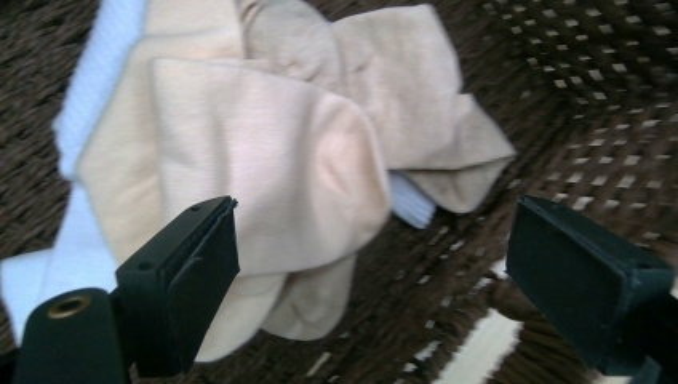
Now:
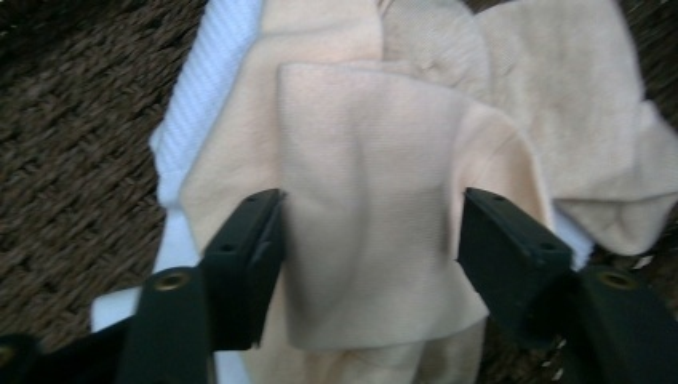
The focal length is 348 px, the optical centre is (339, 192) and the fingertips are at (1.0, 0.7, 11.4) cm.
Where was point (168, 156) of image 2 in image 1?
[68, 135]
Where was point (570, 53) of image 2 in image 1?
[405, 55]
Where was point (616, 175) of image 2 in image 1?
[440, 149]
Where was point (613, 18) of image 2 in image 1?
[436, 29]
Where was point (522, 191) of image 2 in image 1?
[367, 163]
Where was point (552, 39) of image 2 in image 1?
[393, 44]
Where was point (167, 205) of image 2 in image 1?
[69, 177]
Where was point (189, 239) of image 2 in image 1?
[89, 205]
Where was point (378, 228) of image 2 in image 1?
[238, 186]
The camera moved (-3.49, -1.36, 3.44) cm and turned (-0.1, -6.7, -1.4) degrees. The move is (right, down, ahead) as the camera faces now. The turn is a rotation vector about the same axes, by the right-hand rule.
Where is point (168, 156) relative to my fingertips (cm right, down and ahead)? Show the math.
Match in image 1: (68, 135)
Lens distortion: small
Corrected for the turn = (68, 135) rotated by (0.1, 6.7, 1.4) degrees = (129, 133)
Shift in x = 129 - 168 = -39 px
Pixels from centre = 129 - 339 = -210 px
Depth = (focal length * move right - pixels from centre * move ahead) / shift = (348 * (-3.49) - (-210) * 3.44) / (-39) = (-1214.52 - (-722.4)) / (-39) = -492.12 / (-39) = 12.6 cm
Right of the camera = (x - centre x) * depth / focal length = (168 - 339) * 12.6 / 348 = -6.2 cm
Down from the camera = (y - centre y) * depth / focal length = (156 - 192) * 12.6 / 348 = -1.3 cm
From the fingertips = (right, down, depth) - fingertips = (-6.2, -1.3, 12.6) - (1.0, 0.7, 11.4) = (-7.2, -2.0, 1.2) cm
If I closed now, would that point be between the fingertips? no
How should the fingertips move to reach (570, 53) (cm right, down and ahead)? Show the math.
Match in image 1: (405, 55)
Lens distortion: small
Corrected for the turn = (405, 55) rotated by (0.1, 6.7, 1.4) degrees = (452, 52)
Shift in x = 452 - 570 = -118 px
Pixels from centre = 452 - 339 = 113 px
Depth = (focal length * move right - pixels from centre * move ahead) / shift = (348 * (-3.49) - 113 * 3.44) / (-118) = (-1214.52 - 388.72) / (-118) = -1603.24 / (-118) = 13.6 cm
Right of the camera = (x - centre x) * depth / focal length = (570 - 339) * 13.6 / 348 = 9.0 cm
Down from the camera = (y - centre y) * depth / focal length = (53 - 192) * 13.6 / 348 = -5.4 cm
From the fingertips = (right, down, depth) - fingertips = (9.0, -5.4, 13.6) - (1.0, 0.7, 11.4) = (8.0, -6.1, 2.2) cm
If I closed now, would that point be between the fingertips? no
